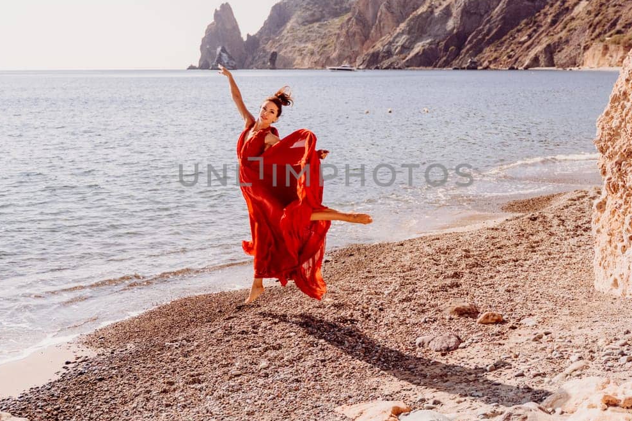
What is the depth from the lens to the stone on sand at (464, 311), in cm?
653.9
